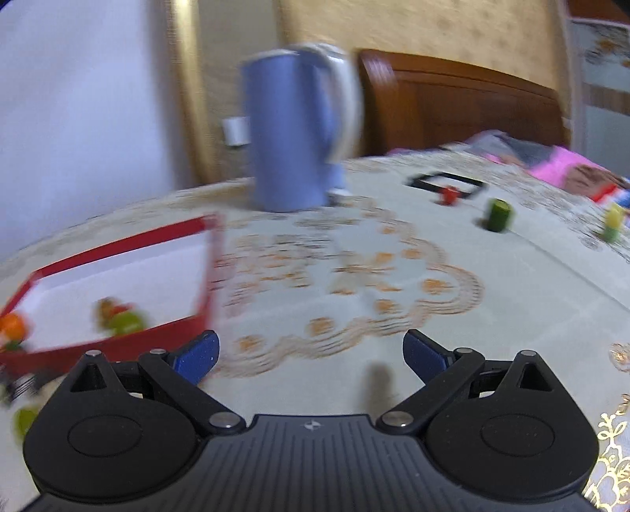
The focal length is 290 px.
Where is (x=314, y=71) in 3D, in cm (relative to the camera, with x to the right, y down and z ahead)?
(0.3, -25.3, 33.1)

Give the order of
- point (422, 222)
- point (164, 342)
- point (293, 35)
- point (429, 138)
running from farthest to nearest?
1. point (429, 138)
2. point (293, 35)
3. point (422, 222)
4. point (164, 342)

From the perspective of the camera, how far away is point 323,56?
288 millimetres

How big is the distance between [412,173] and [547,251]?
32.3 cm

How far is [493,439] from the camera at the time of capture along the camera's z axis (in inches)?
1.70

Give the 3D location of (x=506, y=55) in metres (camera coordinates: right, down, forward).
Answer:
(1.123, -1.204, 1.099)

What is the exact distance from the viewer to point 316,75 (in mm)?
335

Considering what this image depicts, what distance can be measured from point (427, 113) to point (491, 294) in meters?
1.023

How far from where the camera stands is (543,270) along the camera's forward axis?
0.707 feet

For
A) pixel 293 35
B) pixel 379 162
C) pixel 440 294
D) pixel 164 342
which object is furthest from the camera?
pixel 293 35

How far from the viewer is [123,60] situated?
645 millimetres

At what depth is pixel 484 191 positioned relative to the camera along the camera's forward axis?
0.402 meters

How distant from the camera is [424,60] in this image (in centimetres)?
92.7

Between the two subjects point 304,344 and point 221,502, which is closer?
point 221,502

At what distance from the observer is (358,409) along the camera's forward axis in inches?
5.67

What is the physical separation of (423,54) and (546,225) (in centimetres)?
110.0

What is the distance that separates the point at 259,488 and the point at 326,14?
119.6 cm

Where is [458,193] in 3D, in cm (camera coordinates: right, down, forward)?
(19.7, -9.5, 35.5)

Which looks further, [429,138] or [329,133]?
[429,138]

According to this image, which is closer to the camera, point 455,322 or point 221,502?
point 221,502

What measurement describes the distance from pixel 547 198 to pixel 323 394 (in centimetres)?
46.0

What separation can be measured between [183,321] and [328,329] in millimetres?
99

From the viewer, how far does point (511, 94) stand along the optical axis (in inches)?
44.08
